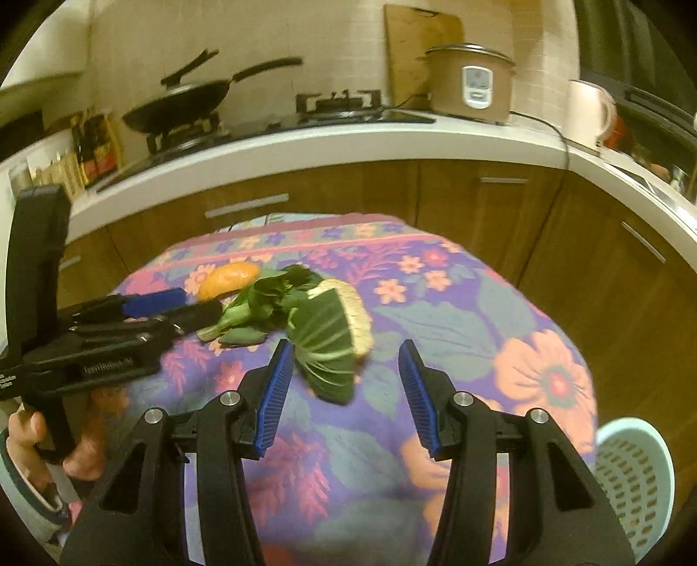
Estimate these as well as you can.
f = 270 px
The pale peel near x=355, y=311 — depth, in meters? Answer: 0.203 meters.
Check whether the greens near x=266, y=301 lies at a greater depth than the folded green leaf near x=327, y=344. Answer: Yes.
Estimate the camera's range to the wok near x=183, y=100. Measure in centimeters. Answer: 42.5 centimeters.
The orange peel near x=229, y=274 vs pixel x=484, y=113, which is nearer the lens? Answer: The orange peel near x=229, y=274.
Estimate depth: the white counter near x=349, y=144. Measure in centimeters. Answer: 37.2 centimeters.
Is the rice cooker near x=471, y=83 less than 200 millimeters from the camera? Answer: No.
